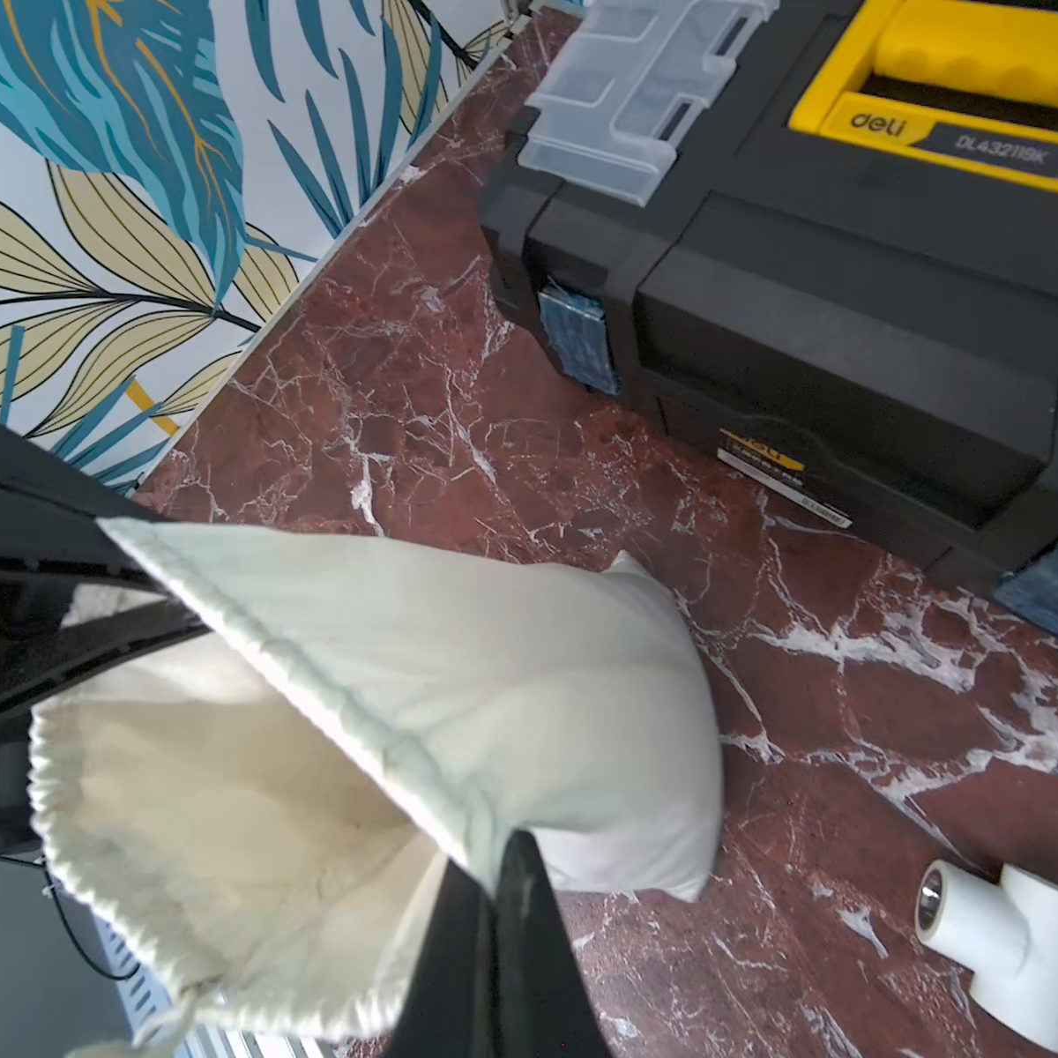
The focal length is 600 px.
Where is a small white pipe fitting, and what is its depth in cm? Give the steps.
Position in the image: (1019, 931)
Opposite edges: (976, 1003), (1036, 876)
Size in the image = sqrt((1036 - 976)^2 + (1003 - 876)^2) = 140 px
Actual size: about 6.2 cm
Distance = focal length * actual size / size in the image = 600 * 6.2 / 140 = 26.6 cm
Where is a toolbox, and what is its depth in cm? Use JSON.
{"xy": [937, 251], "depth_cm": 22.1}
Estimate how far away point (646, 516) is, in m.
0.420
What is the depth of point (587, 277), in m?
0.307
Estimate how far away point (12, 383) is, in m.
0.558
